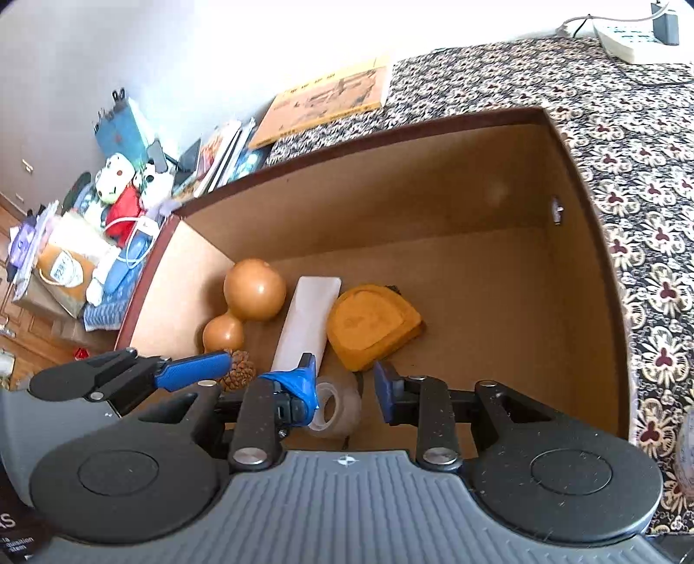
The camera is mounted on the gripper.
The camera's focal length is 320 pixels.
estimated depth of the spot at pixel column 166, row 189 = 587 millimeters
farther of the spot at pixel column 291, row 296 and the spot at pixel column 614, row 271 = the spot at pixel column 291, row 296
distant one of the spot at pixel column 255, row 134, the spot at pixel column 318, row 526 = the spot at pixel column 255, row 134
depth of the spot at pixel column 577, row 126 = 242 millimeters
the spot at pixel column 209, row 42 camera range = 467 millimeters
